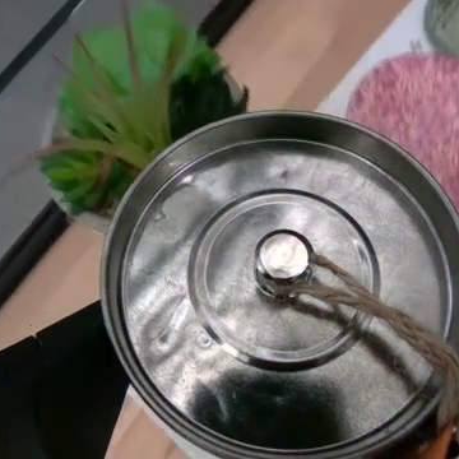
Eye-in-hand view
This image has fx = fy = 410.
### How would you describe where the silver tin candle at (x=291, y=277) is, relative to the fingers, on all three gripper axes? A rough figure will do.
I'd say 0 cm to the right, 2 cm up and 2 cm back.

